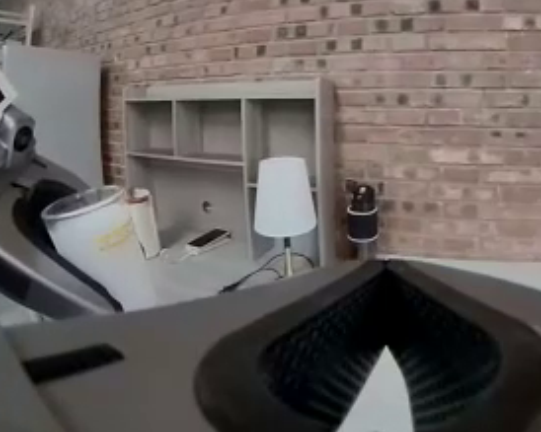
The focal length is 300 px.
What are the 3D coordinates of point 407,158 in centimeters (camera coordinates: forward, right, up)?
(82.8, 40.4, 15.9)

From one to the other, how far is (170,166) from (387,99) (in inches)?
38.04

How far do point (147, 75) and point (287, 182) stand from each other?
1049mm

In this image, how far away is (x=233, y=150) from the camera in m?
1.144

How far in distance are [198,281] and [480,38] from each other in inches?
44.42

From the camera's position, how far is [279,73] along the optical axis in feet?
3.194

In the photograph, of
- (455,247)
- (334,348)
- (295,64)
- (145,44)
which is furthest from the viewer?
(145,44)

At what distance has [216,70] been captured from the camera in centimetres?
112.1

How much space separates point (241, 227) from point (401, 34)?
3.021 ft

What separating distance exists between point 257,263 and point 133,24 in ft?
4.197

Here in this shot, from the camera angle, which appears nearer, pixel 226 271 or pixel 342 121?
pixel 342 121

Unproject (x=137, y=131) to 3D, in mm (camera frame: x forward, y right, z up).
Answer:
(1309, -587, 329)

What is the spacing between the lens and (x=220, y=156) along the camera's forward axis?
3.676ft

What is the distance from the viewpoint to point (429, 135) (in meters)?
0.767

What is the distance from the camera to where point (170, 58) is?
1.247m

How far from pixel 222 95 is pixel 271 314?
974 millimetres

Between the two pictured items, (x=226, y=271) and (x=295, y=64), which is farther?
(x=226, y=271)

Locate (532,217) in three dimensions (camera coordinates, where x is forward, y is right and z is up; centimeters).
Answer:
(68.0, 74.8, -5.9)

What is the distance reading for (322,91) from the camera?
80.4 cm

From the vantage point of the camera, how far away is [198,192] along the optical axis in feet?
4.323

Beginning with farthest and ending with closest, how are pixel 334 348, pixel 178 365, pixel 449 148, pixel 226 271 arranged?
pixel 226 271
pixel 449 148
pixel 334 348
pixel 178 365

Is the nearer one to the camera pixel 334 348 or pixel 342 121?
pixel 334 348

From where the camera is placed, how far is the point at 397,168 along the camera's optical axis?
85.5 centimetres
